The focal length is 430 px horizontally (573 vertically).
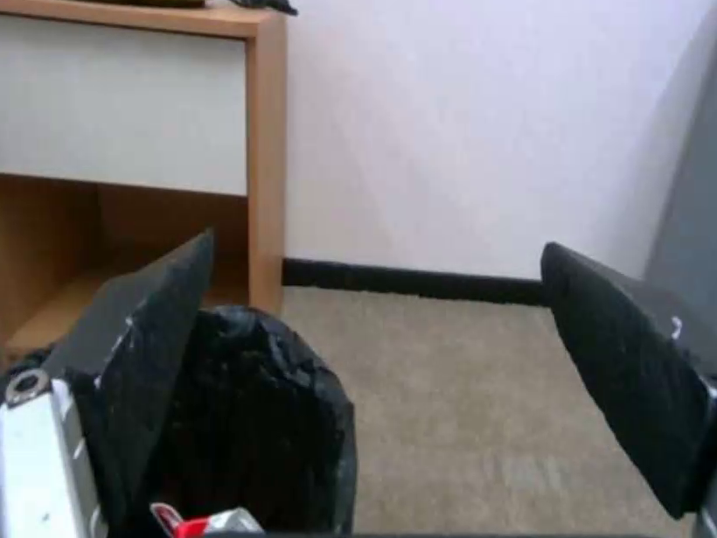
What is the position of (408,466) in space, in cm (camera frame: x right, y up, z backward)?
(7.5, -22.1, -64.3)

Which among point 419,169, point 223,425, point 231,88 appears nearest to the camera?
point 223,425

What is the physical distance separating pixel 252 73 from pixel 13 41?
280 mm

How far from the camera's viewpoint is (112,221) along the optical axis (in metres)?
0.869

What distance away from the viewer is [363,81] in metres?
0.840

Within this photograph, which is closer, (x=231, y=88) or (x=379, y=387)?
(x=231, y=88)

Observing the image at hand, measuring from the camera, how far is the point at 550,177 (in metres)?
0.917

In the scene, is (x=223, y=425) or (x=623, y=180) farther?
(x=623, y=180)

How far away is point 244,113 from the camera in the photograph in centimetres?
52.6

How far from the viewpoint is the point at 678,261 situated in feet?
2.940

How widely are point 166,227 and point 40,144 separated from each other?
359 millimetres

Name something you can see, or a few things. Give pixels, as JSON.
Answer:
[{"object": "red-and-white packet", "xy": [204, 524]}]

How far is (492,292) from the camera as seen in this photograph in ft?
3.273

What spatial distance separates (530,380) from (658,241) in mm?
421

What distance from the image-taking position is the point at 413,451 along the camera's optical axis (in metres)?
0.664

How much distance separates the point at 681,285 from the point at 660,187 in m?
0.167

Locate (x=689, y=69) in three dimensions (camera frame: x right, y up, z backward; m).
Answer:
(0.655, 0.296, -0.851)

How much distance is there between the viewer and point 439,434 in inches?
27.43
